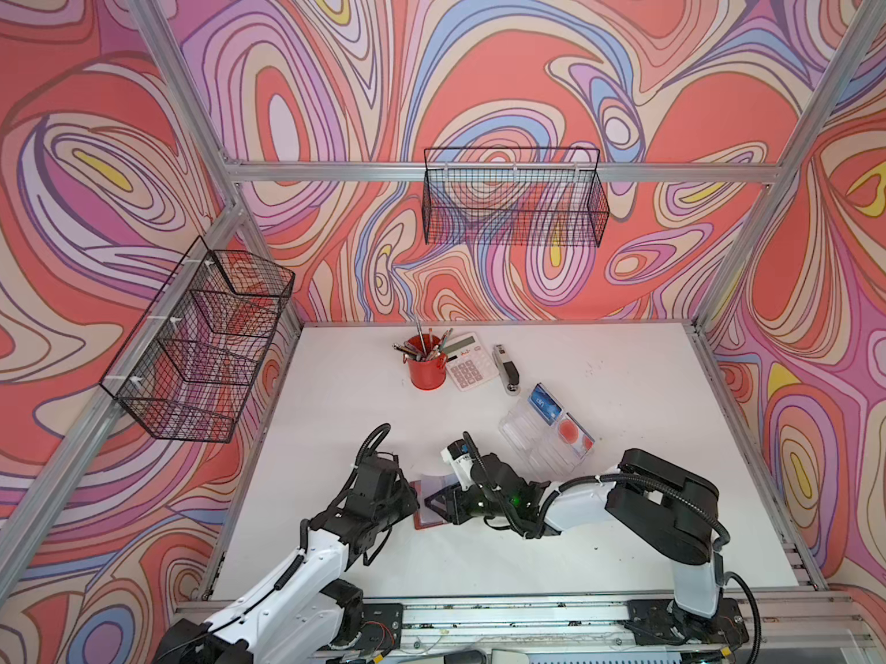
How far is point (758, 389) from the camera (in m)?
1.030
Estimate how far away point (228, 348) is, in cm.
94.4
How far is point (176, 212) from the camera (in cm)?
79.0
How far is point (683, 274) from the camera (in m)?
1.168
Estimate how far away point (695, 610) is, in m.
0.628
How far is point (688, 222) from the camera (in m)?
1.049
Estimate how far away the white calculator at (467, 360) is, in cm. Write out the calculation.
Actual size ≈ 16.0 cm
Endpoints: (454, 334), (480, 386)
Size in pixels = sqrt((480 - 454)^2 + (386 - 334)^2) = 58 px
Focal length ≈ 420 px
Distance from the camera = focal length * actual size / size in pixels = 420 * 16.0 / 58 = 115.9 cm
